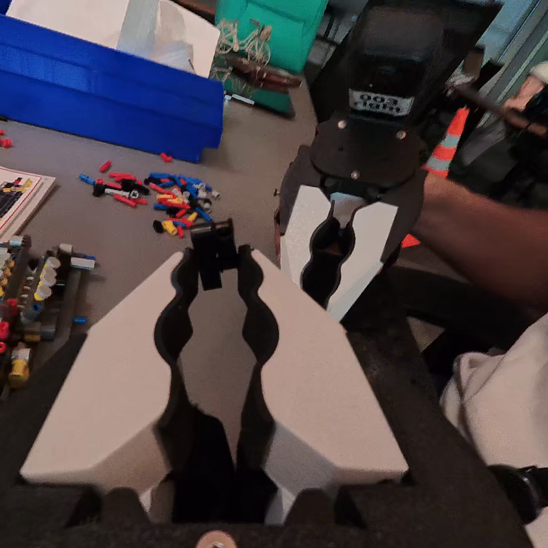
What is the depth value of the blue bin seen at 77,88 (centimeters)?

I'd estimate 38.6 centimeters.

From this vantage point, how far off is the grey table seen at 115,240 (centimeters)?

It's about 30.4 centimeters away.

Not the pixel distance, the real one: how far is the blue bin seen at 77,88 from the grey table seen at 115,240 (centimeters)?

20.5 centimeters or so.

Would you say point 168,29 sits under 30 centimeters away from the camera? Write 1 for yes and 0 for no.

0

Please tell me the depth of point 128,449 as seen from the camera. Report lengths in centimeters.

About 6.1 centimeters.

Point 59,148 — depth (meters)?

Point 59,148 sits about 0.386 meters away.

